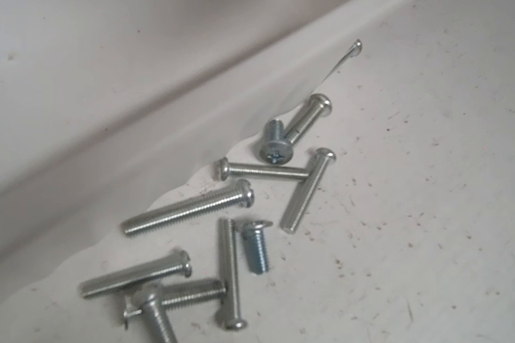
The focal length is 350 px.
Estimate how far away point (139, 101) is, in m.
0.130
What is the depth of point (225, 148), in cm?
12.3
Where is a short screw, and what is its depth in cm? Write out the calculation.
Pixel: (254, 239)
Endpoints: (255, 221), (255, 273)
Span in the image = 273 - 221 = 52 px
Real span ≈ 1.6 cm
Distance = focal length * real span / span in the image = 350 * 1.6 / 52 = 10.8 cm
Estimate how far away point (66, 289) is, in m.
0.105
